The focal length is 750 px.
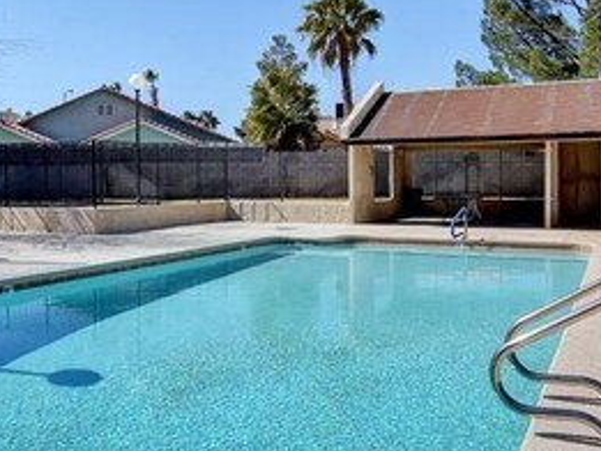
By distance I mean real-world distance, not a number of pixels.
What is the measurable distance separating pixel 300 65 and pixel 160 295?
35795 millimetres

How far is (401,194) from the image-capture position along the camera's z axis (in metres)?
24.5

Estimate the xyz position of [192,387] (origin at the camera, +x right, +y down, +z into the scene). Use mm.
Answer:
(-1046, 1532, 7191)

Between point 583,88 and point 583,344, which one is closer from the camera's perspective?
point 583,344

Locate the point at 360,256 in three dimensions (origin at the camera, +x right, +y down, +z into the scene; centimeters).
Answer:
(125, 65, 1660)

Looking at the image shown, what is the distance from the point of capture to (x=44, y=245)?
15.9 meters

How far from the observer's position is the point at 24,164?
1024 inches

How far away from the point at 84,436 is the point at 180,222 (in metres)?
16.1

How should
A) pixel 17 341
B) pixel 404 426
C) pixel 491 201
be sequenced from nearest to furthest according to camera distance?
pixel 404 426 → pixel 17 341 → pixel 491 201

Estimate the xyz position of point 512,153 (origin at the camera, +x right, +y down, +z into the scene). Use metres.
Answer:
(6.97, -2.46, 25.73)

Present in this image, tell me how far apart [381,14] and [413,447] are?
3249cm

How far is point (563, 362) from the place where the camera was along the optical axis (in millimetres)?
6383

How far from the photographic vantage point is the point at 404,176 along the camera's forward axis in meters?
25.3

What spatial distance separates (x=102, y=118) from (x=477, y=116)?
74.3 ft

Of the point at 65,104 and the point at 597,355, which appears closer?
the point at 597,355

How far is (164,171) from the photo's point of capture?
25.7 metres

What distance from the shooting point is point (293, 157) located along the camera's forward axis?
2587 centimetres

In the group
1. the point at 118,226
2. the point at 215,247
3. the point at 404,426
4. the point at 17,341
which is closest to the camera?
the point at 404,426

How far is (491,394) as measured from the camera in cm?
682

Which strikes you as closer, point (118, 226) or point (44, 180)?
point (118, 226)

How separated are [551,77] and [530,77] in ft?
2.66

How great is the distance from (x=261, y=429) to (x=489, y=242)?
12020 millimetres

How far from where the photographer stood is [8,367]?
7.70 m
